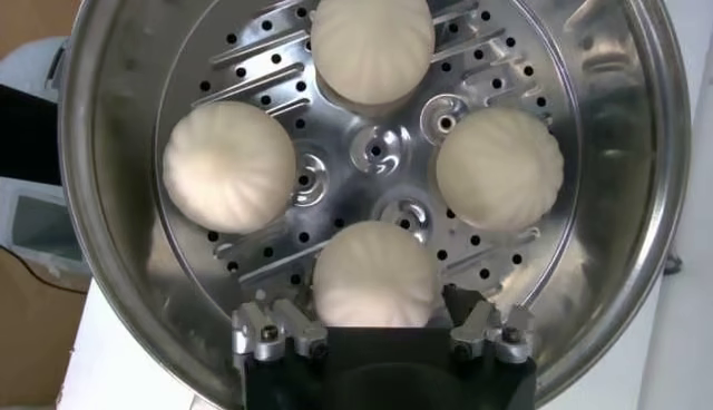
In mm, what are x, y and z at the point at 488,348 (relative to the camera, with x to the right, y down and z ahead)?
(54, 60, 154)

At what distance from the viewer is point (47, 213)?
0.850 m

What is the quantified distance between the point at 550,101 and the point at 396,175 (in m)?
0.116

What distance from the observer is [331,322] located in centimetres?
21.5

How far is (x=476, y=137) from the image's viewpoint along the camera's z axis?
207mm

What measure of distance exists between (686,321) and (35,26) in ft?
5.359

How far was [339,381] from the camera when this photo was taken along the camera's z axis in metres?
0.129

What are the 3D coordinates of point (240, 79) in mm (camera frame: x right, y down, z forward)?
(-79, -83, 239)

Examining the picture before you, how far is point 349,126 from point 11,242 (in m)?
1.023

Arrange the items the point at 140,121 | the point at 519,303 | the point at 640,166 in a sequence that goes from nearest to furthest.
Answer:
the point at 640,166 < the point at 140,121 < the point at 519,303

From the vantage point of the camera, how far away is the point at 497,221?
21.2 centimetres

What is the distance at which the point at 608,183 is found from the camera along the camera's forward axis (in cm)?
20.9

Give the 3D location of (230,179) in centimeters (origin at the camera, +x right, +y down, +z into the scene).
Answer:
(-6.8, -1.4, 18.9)

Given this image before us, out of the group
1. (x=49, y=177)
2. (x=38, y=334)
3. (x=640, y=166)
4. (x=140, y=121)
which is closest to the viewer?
(x=640, y=166)

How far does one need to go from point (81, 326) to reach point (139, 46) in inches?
12.46

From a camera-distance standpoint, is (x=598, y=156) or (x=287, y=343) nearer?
(x=287, y=343)

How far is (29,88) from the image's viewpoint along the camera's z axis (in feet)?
2.809

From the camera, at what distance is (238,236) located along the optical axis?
0.234 metres

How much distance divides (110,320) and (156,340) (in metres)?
0.276

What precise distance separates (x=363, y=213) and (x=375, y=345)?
10.1 centimetres

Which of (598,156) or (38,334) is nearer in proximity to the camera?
(598,156)

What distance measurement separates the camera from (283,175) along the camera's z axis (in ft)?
0.673
